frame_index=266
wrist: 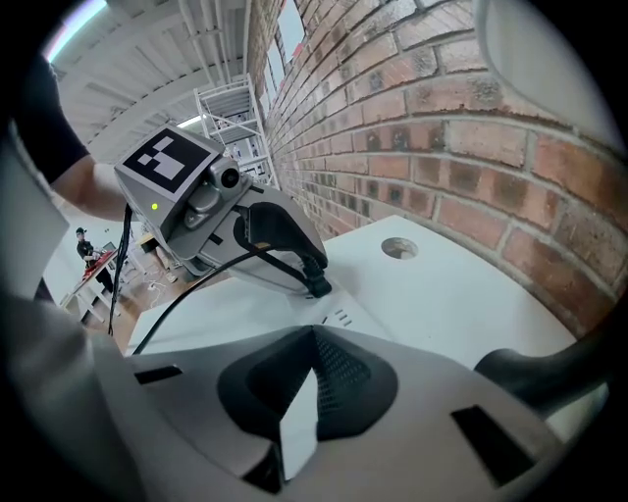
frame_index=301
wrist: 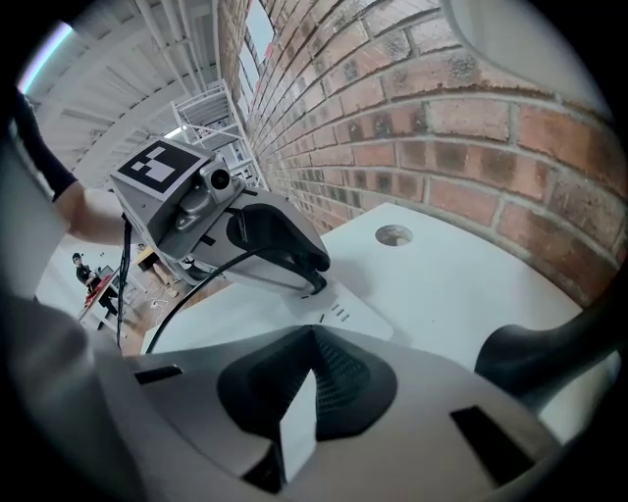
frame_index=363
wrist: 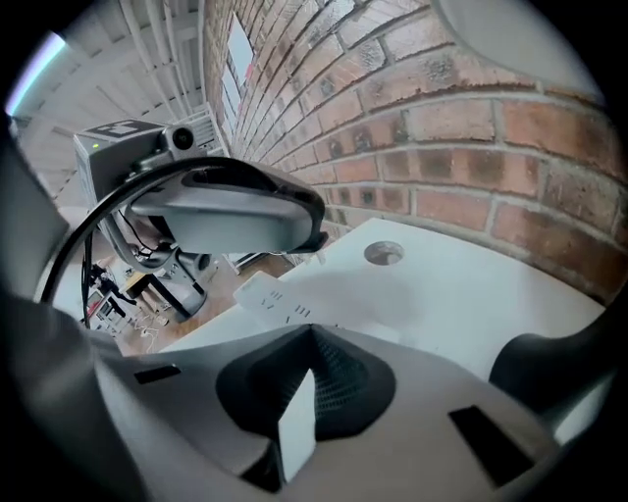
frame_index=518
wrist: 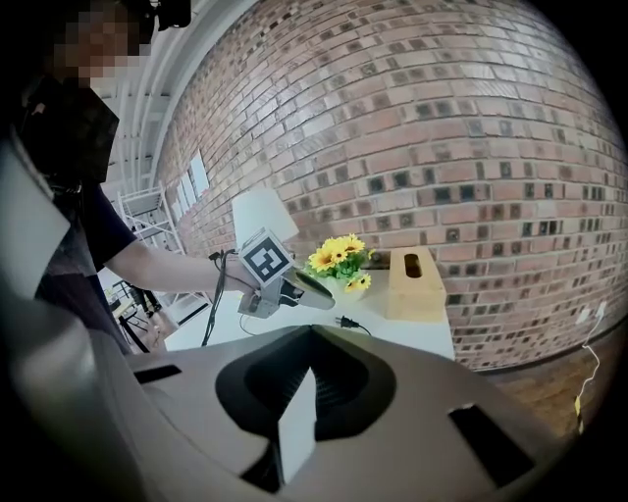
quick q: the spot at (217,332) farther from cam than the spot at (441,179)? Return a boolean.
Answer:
True
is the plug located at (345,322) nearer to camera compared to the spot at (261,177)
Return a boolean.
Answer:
True
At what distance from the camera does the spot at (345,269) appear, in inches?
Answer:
About 13.7 inches
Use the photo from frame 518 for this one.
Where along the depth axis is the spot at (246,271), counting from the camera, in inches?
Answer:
About 8.8 inches
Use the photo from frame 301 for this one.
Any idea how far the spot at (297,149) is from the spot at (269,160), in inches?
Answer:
About 24.9 inches
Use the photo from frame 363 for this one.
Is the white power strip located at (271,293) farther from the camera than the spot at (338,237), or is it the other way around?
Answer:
The spot at (338,237)
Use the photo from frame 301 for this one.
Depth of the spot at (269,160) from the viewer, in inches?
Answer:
About 41.1 inches
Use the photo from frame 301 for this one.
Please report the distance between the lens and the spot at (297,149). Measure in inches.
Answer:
About 21.7 inches
